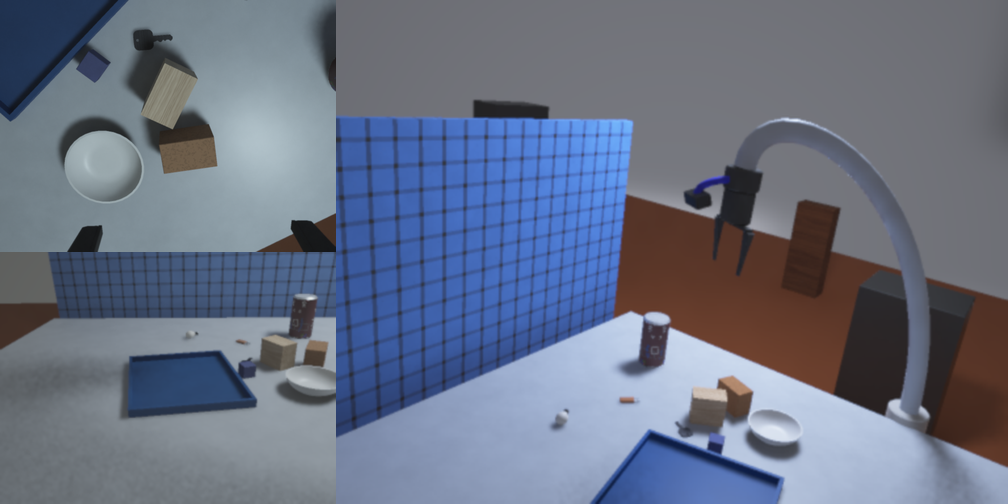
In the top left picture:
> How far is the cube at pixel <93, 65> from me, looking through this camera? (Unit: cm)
The camera is 43.2 centimeters from the cube at pixel <93, 65>.
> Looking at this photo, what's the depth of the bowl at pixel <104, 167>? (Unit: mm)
502 millimeters.
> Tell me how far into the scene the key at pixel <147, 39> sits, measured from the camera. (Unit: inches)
About 17.6 inches from the camera.
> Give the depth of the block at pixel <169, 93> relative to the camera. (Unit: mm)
Roughly 409 millimeters.
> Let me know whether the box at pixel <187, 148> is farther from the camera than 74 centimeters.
no
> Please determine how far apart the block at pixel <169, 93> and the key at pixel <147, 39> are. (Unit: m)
Roughly 0.089 meters.
